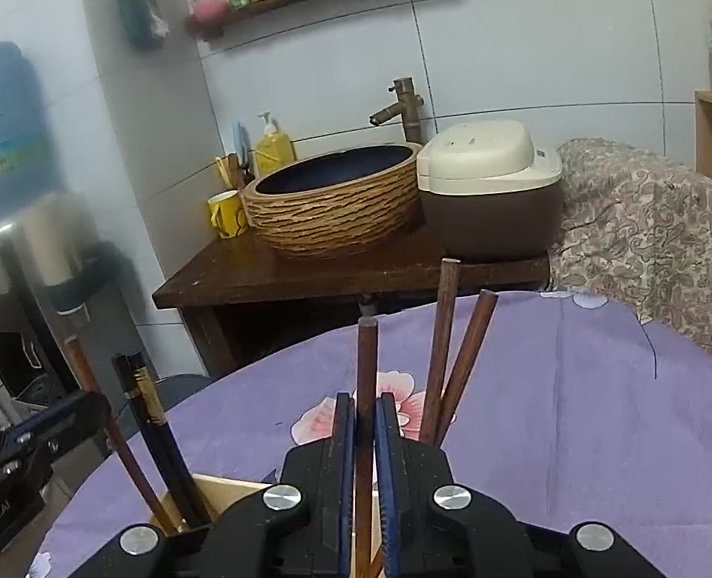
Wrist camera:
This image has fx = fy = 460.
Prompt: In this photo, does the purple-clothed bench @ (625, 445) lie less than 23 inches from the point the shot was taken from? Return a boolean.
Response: True

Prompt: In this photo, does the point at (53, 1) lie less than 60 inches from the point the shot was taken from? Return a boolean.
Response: True

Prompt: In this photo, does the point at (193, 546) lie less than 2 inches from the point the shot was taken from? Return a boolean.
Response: False

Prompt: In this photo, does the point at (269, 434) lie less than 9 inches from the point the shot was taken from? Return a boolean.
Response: False

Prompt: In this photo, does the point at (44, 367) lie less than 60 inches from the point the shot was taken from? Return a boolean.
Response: True

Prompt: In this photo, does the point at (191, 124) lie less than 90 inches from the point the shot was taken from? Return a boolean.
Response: True

